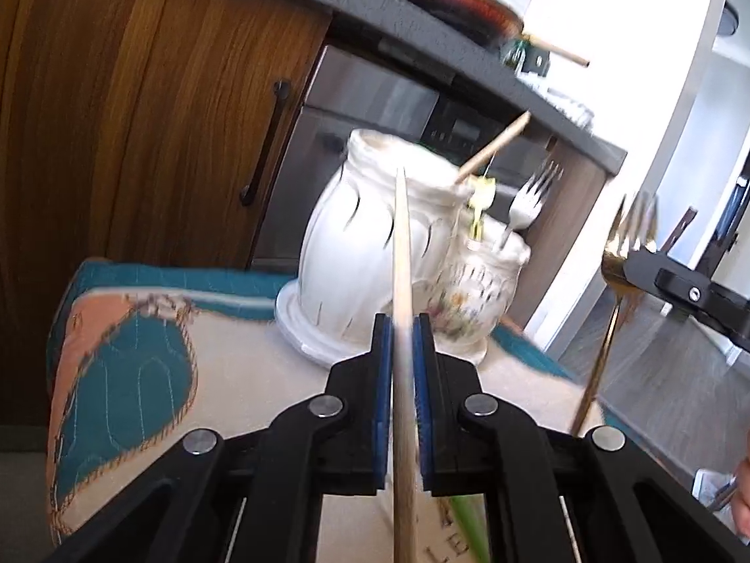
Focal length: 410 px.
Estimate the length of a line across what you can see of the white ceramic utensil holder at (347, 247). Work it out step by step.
Actual size: about 14.8 cm
Opposite edges: (332, 338), (419, 145)
Size in pixels = sqrt((419 - 332)^2 + (338 - 145)^2) = 212 px
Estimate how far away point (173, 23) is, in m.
0.31
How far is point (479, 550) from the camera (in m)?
0.17
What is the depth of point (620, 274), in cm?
17.8
